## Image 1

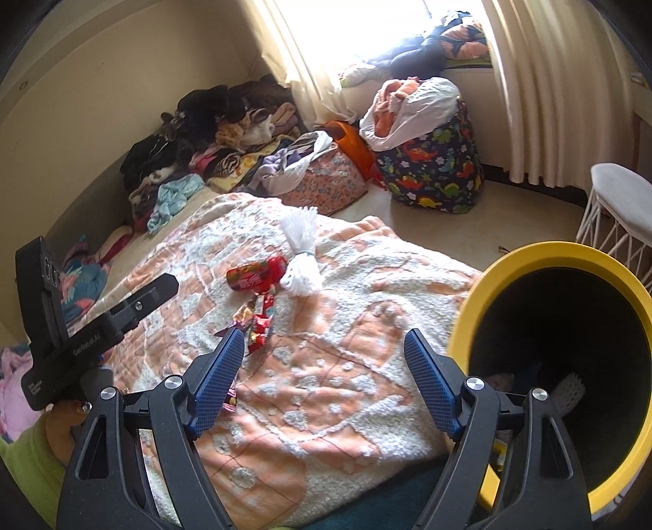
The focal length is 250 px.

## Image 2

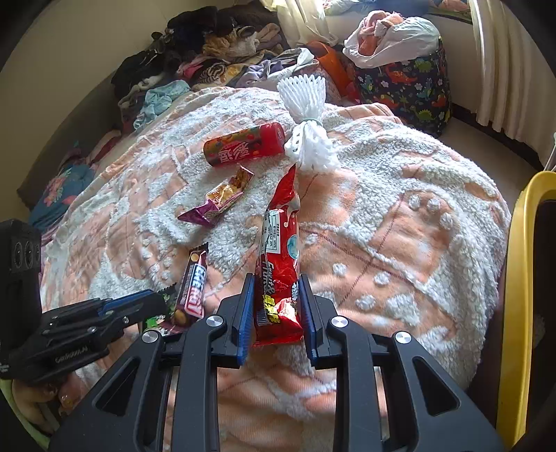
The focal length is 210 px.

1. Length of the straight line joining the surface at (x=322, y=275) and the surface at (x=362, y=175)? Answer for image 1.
About 4.5 feet
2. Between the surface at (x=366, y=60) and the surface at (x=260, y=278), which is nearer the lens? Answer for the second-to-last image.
The surface at (x=260, y=278)
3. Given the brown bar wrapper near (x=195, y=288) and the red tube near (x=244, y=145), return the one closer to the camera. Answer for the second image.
The brown bar wrapper
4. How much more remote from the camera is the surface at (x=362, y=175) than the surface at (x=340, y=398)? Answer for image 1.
About 4.3 feet
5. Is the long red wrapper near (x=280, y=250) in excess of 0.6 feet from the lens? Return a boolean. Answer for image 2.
False
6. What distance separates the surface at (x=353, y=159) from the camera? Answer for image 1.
About 4.7 feet
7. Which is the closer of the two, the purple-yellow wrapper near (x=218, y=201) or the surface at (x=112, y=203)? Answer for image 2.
The purple-yellow wrapper near (x=218, y=201)
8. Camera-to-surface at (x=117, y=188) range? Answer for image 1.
About 4.7 feet
